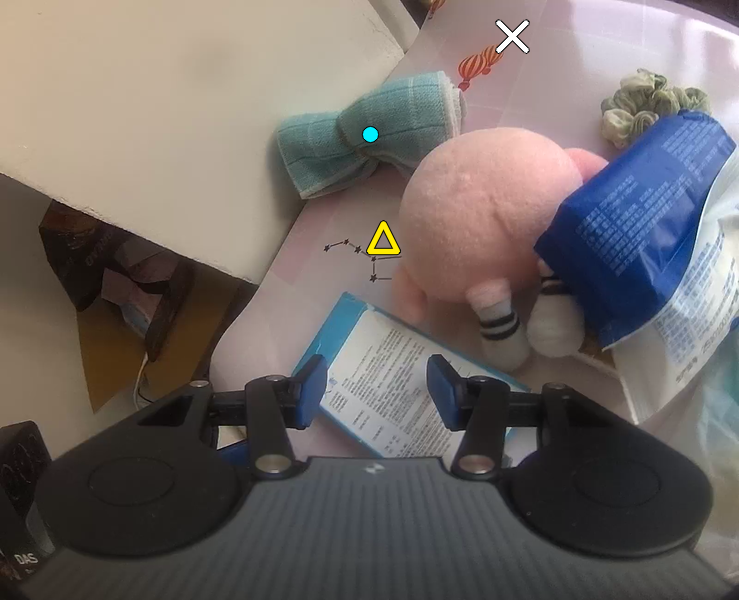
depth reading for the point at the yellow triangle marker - 24.6 cm.
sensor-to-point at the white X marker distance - 23.1 cm.
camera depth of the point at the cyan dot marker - 21.4 cm.
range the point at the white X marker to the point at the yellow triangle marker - 22.2 cm.
